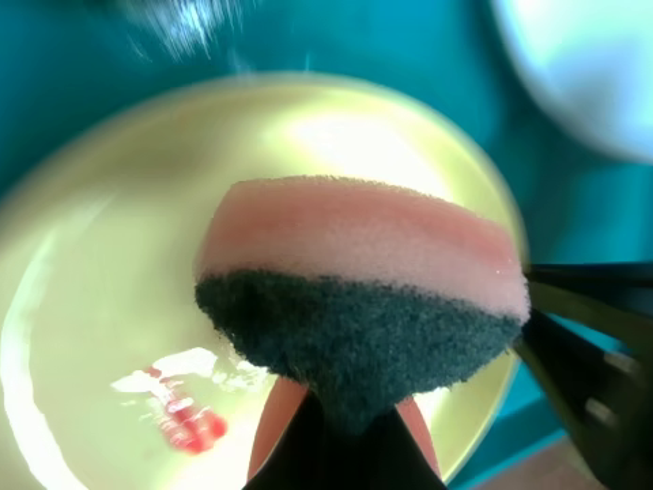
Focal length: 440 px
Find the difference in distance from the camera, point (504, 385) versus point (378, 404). 4.5 inches
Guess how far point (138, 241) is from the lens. 4.9 inches
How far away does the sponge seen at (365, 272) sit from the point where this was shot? 2.4 inches
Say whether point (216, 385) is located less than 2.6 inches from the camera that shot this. nope
